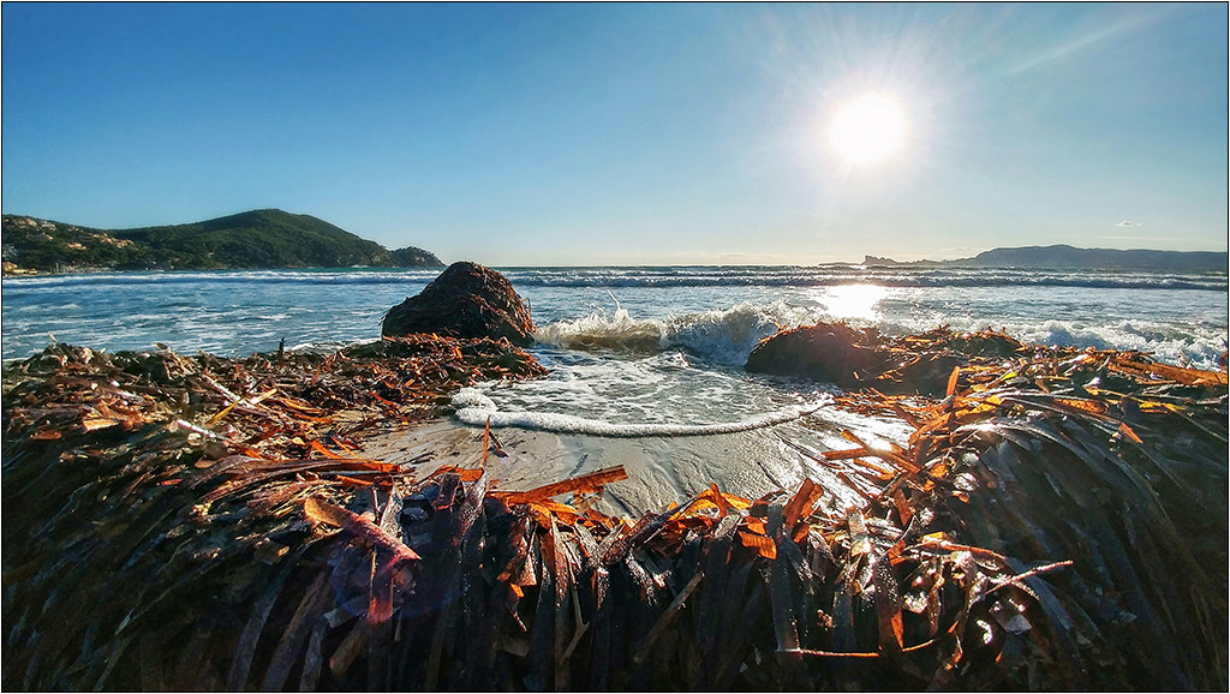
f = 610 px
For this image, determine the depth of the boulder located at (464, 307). about 379.2 cm
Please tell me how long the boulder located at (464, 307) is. about 90.0 cm
